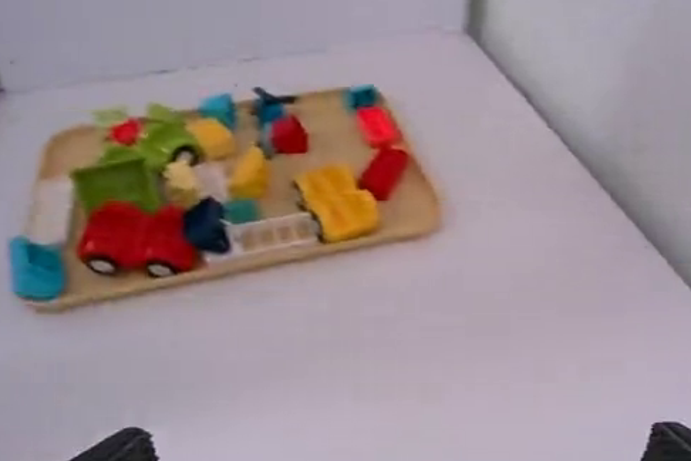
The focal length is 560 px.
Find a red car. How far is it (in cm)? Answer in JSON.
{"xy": [127, 238], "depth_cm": 46.5}
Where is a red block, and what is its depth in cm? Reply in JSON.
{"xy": [388, 164], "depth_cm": 56.9}
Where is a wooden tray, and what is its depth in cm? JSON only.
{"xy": [411, 214], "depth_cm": 54.5}
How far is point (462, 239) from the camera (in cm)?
52.5
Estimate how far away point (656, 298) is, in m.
0.482
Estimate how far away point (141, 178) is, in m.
0.510
